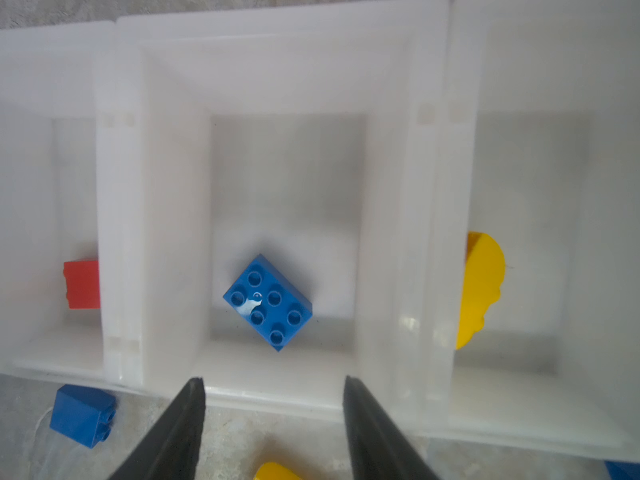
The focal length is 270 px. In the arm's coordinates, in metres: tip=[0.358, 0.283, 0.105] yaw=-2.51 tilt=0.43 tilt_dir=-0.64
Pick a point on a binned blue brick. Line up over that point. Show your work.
Binned blue brick: pixel (267, 302)
Going straight down, the gripper lands at: (297, 323)
Gap right in the picture ≈ -0.017 m
Gap up in the picture ≈ 0.012 m
Picture right, in the arm's axes = (cos(yaw), sin(yaw)) = (cos(-2.51), sin(-2.51)) = (-0.807, -0.590)
Picture up, in the arm's axes = (-sin(yaw), cos(yaw)) = (0.590, -0.807)
Move = gap right × picture right + gap up × picture up = -0.017 × (-0.807, -0.590) + 0.012 × (0.590, -0.807) = (0.021, 0.000) m
Goal = tip + move = (0.358, 0.283) + (0.021, 0.000) = (0.379, 0.283) m
Distance to move = √(0.021² + 0.000²) = 0.021 m
Lined up already (within 0.02 m)? 0.021 ≥ 0.02, so no
